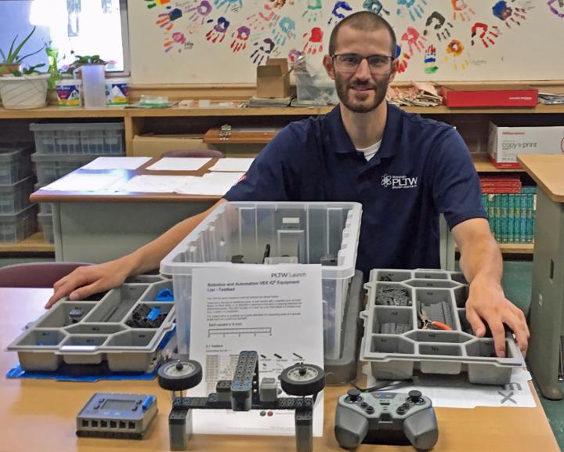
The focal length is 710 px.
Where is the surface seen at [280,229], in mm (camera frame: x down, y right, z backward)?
(9, -4, -1609)

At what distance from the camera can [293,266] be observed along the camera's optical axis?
1.16m

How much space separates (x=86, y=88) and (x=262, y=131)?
108cm

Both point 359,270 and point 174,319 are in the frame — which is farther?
point 359,270

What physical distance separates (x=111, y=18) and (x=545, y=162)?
2.82 metres

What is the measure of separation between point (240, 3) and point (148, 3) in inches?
21.7

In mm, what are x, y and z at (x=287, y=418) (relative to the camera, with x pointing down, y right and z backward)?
(298, 9, -1092)

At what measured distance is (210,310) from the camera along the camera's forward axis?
1.16 m

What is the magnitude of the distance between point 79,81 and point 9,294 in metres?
2.74

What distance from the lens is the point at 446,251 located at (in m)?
2.75

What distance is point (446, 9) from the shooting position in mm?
4031

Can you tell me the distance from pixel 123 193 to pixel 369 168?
1237 millimetres

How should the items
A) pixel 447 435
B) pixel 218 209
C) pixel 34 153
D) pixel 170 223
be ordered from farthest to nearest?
pixel 34 153 > pixel 170 223 > pixel 218 209 > pixel 447 435

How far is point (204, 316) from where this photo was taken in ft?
3.80

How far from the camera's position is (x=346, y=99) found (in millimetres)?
1883

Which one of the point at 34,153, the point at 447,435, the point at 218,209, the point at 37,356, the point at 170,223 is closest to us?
the point at 447,435

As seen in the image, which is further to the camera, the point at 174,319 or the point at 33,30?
the point at 33,30

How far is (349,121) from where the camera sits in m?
1.93

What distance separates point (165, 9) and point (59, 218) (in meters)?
1.84

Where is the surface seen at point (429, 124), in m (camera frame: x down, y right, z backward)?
(-0.28, 0.40, -1.93)

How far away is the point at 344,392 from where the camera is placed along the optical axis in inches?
46.1

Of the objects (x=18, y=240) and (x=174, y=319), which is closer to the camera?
(x=174, y=319)

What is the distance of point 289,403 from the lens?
104cm
